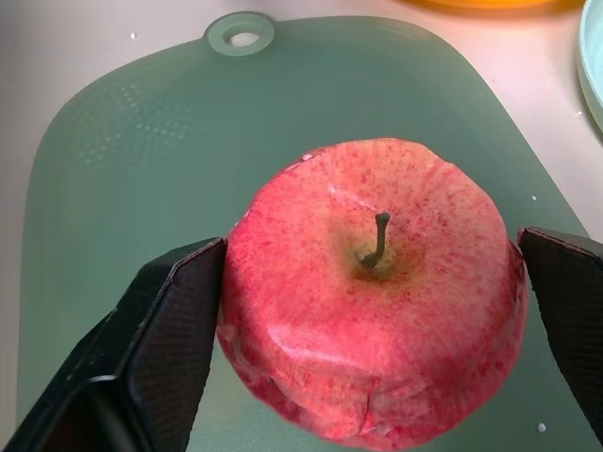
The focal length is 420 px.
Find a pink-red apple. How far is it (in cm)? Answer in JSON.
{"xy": [373, 338], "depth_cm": 7.7}
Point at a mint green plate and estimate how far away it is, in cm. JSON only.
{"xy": [158, 156], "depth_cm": 17.9}
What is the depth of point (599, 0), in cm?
21.8
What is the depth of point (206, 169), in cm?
17.6
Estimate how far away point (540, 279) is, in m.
0.088
